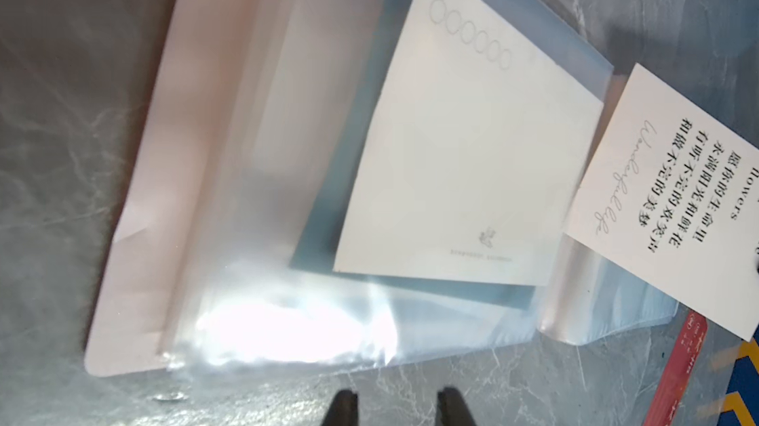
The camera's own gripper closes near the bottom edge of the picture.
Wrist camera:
What's the horizontal offset of the white black-printed paper card from the tool tip in this view? A rough figure will do. Answer in a sentence.
Compared with the fingertips, the white black-printed paper card sits off to the side by 16 centimeters to the right.

Please report the left/right offset of the pale pink plastic-sleeved photo album from the gripper. A rough figure will do. Answer in a sentence.
The lateral shift required before the jaws line up with the pale pink plastic-sleeved photo album is 6 centimeters to the left.

Measured only along the gripper's pointing direction, how far away from the fingertips is the pale pink plastic-sleeved photo album? A rough figure will do. Answer in a sentence.
The forward offset of the pale pink plastic-sleeved photo album from the gripper's fingertips along the approach axis is 5 centimeters.

From what the wrist cam shows, up or down to be dead-on the pale pink plastic-sleeved photo album? Answer in a sentence.
To point straight at the pale pink plastic-sleeved photo album, the robot's hand shifts in its camera picture up.

How far must you still advance to be level with the white black-printed paper card? A rough figure will do. Answer in a sentence.
The white black-printed paper card lies ahead of the gripper tips, along the gripper axis, by 15 centimeters.

